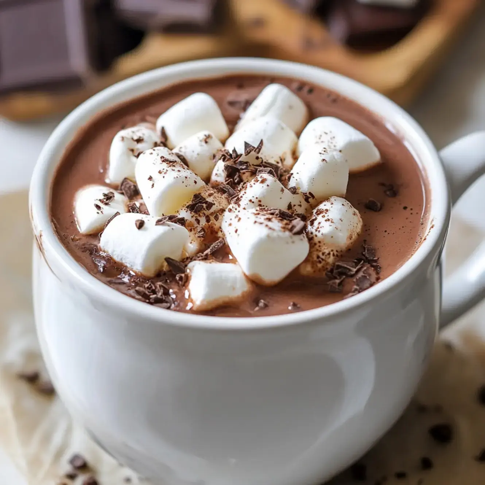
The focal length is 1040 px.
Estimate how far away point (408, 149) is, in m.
0.245
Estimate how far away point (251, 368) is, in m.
0.200
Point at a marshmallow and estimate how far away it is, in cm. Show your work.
Position in the image: (143, 243)
Edges: (101, 238), (183, 245)
Size in the image = √((183 - 101)² + (245 - 238)²) = 82 px
Actual size ≈ 1.7 cm
Depth = focal length × actual size / size in the image = 1040 × 1.7 / 82 = 21.6 cm
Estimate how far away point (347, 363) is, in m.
0.205
